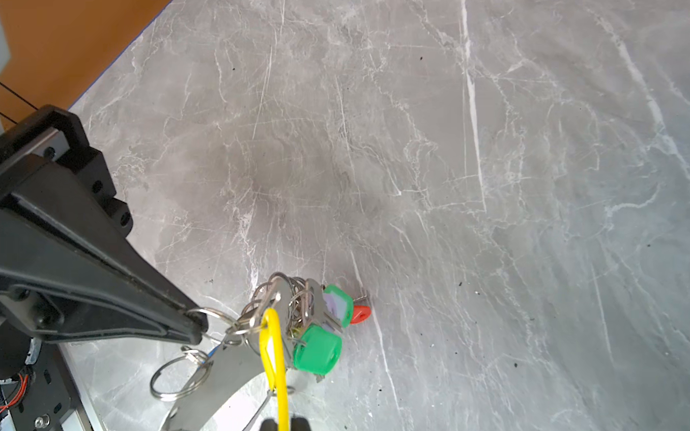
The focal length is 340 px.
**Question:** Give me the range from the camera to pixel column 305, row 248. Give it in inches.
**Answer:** 12.6 in

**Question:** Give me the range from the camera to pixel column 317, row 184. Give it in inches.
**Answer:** 13.4 in

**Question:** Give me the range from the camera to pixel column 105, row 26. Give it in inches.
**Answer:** 18.4 in

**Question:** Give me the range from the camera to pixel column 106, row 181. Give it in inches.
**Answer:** 6.1 in

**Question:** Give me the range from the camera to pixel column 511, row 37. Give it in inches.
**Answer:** 14.5 in

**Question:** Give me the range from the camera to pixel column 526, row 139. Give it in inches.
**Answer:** 12.9 in

